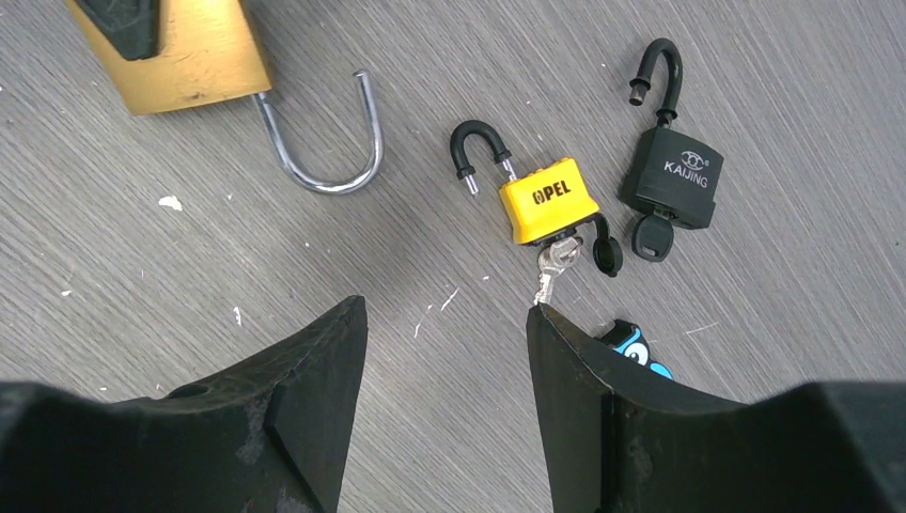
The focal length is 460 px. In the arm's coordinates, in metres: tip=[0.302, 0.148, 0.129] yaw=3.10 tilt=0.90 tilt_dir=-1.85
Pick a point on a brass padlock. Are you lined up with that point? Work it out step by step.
Brass padlock: pixel (177, 48)
Going straight down, the gripper lands at: (393, 283)
Error right in the image ~ -0.097 m
Error up in the image ~ 0.104 m
Image right, in the arm's axes = (cos(yaw), sin(yaw)) = (cos(3.10), sin(3.10)) = (-0.999, 0.042)
Image up, in the arm's axes = (-sin(yaw), cos(yaw)) = (-0.042, -0.999)
Move = error right * image right + error up * image up = -0.097 * (-0.999, 0.042) + 0.104 * (-0.042, -0.999) = (0.093, -0.108) m
Goal = tip + move = (0.302, 0.148) + (0.093, -0.108) = (0.395, 0.040) m
Length of the move = sqrt(0.093**2 + (-0.108)**2) = 0.143 m
Lined up (within 0.02 m)? 0.143 >= 0.02, so no
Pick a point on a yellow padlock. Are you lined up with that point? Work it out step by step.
Yellow padlock: pixel (548, 202)
Going straight down, the gripper lands at: (393, 283)
Error right in the image ~ 0.082 m
Error up in the image ~ 0.045 m
Image right, in the arm's axes = (cos(yaw), sin(yaw)) = (cos(3.10), sin(3.10)) = (-0.999, 0.042)
Image up, in the arm's axes = (-sin(yaw), cos(yaw)) = (-0.042, -0.999)
Move = error right * image right + error up * image up = 0.082 * (-0.999, 0.042) + 0.045 * (-0.042, -0.999) = (-0.084, -0.042) m
Goal = tip + move = (0.302, 0.148) + (-0.084, -0.042) = (0.218, 0.106) m
Length of the move = sqrt((-0.084)**2 + (-0.042)**2) = 0.094 m
Lined up (within 0.02 m)? 0.094 >= 0.02, so no
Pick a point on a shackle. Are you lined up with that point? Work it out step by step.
Shackle: pixel (661, 47)
Going straight down, the gripper lands at: (393, 283)
Error right in the image ~ 0.156 m
Error up in the image ~ 0.141 m
Image right, in the arm's axes = (cos(yaw), sin(yaw)) = (cos(3.10), sin(3.10)) = (-0.999, 0.042)
Image up, in the arm's axes = (-sin(yaw), cos(yaw)) = (-0.042, -0.999)
Move = error right * image right + error up * image up = 0.156 * (-0.999, 0.042) + 0.141 * (-0.042, -0.999) = (-0.162, -0.134) m
Goal = tip + move = (0.302, 0.148) + (-0.162, -0.134) = (0.140, 0.014) m
Length of the move = sqrt((-0.162)**2 + (-0.134)**2) = 0.210 m
Lined up (within 0.02 m)? 0.210 >= 0.02, so no
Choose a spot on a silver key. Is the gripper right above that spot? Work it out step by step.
Silver key: pixel (558, 257)
Going straight down, the gripper lands at: (393, 283)
Error right in the image ~ 0.094 m
Error up in the image ~ 0.015 m
Image right, in the arm's axes = (cos(yaw), sin(yaw)) = (cos(3.10), sin(3.10)) = (-0.999, 0.042)
Image up, in the arm's axes = (-sin(yaw), cos(yaw)) = (-0.042, -0.999)
Move = error right * image right + error up * image up = 0.094 * (-0.999, 0.042) + 0.015 * (-0.042, -0.999) = (-0.095, -0.011) m
Goal = tip + move = (0.302, 0.148) + (-0.095, -0.011) = (0.207, 0.137) m
Length of the move = sqrt((-0.095)**2 + (-0.011)**2) = 0.096 m
Lined up (within 0.02 m)? 0.096 >= 0.02, so no
